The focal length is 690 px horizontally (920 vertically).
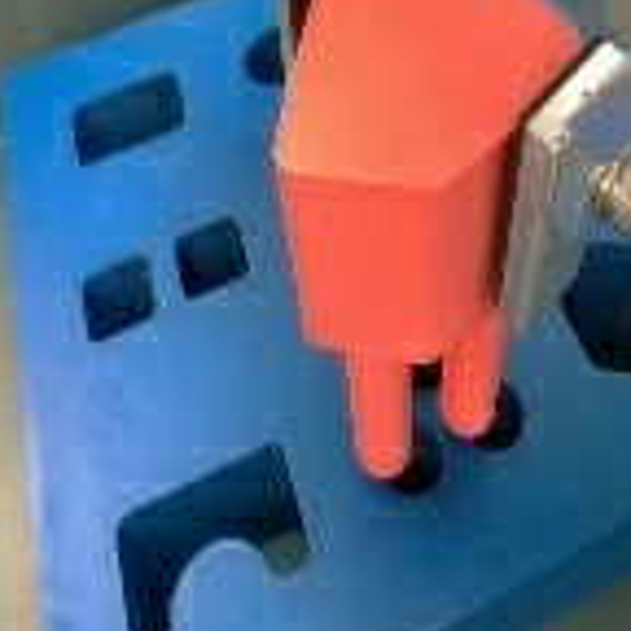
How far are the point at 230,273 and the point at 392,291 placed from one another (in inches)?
5.94

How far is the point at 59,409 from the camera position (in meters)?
0.22

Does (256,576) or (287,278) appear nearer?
(256,576)

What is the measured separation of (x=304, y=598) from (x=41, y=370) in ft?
0.35

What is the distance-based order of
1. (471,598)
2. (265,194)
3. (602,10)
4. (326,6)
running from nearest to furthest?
1. (326,6)
2. (471,598)
3. (265,194)
4. (602,10)

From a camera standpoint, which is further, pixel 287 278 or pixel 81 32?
pixel 81 32

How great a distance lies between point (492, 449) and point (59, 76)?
0.21m

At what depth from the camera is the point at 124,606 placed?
19.3 cm

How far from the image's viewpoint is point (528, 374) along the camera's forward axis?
0.676ft

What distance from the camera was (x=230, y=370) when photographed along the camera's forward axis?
0.22m

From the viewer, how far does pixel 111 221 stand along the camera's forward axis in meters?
0.26

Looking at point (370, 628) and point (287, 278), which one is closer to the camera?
point (370, 628)

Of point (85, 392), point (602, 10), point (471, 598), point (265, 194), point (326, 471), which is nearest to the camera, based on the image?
point (471, 598)

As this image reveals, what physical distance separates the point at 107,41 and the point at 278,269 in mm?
128

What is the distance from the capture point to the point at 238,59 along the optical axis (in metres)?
0.29

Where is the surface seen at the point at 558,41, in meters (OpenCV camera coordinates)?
(0.044, -0.037, 0.120)

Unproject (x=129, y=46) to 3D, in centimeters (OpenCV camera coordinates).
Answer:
(-7.9, -8.7, 30.2)

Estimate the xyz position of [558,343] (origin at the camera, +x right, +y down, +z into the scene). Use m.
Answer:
(0.077, 0.007, 0.209)

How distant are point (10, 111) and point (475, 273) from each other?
23.3cm

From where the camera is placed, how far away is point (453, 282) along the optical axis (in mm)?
123

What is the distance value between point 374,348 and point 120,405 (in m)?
0.12

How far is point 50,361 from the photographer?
0.23 meters

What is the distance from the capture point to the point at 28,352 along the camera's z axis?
23.5cm
